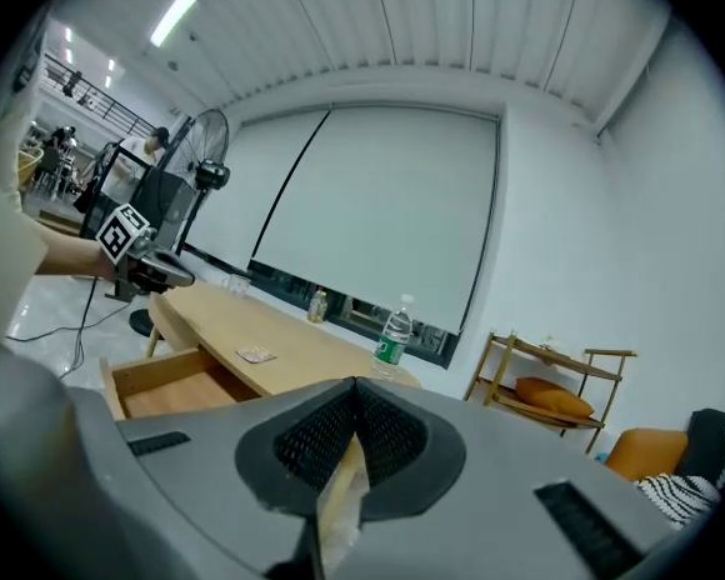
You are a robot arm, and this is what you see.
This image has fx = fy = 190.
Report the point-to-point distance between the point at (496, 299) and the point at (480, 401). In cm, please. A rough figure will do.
53 centimetres

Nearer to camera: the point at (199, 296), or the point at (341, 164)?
the point at (199, 296)

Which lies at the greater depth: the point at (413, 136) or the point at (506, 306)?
the point at (413, 136)

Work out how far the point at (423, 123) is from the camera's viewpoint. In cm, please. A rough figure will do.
134 centimetres

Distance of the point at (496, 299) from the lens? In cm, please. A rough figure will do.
86 centimetres

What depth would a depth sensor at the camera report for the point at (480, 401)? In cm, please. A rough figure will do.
79 centimetres

